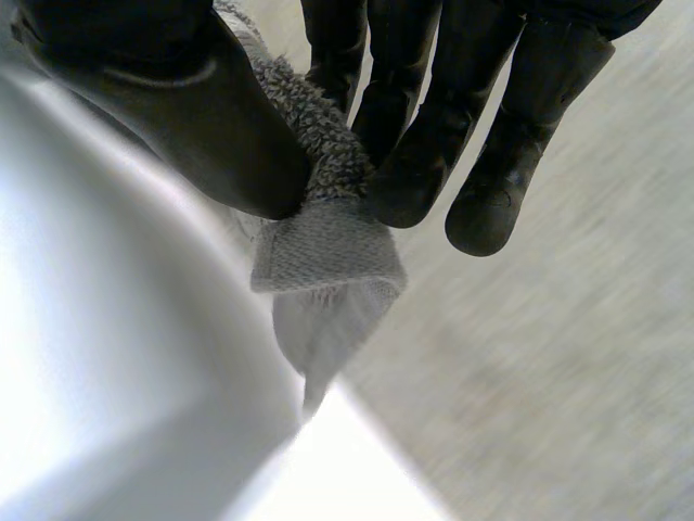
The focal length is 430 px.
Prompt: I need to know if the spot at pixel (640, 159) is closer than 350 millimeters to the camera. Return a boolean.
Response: False

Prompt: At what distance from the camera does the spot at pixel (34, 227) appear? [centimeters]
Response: 39.9 centimeters.

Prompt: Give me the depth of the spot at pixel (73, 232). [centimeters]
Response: 42.7 centimeters.

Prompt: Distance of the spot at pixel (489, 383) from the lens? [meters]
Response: 0.524 meters.

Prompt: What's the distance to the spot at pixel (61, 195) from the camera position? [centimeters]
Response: 44.6 centimeters.

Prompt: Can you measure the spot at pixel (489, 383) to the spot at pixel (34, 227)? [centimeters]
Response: 52.1 centimeters.

